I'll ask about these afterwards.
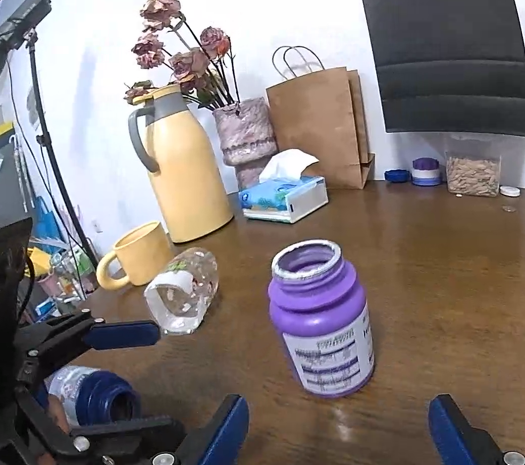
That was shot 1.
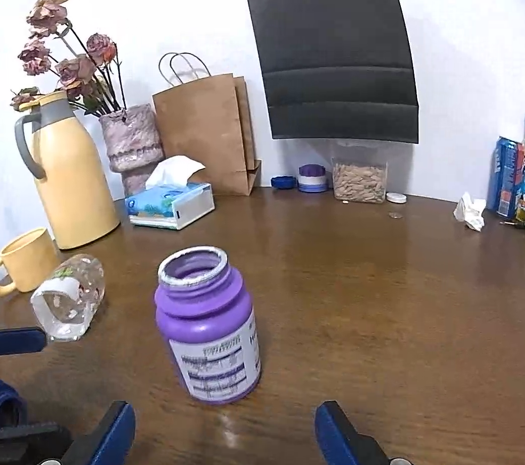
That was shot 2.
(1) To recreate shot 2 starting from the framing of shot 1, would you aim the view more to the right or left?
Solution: right
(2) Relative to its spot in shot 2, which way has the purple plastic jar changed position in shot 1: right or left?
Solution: right
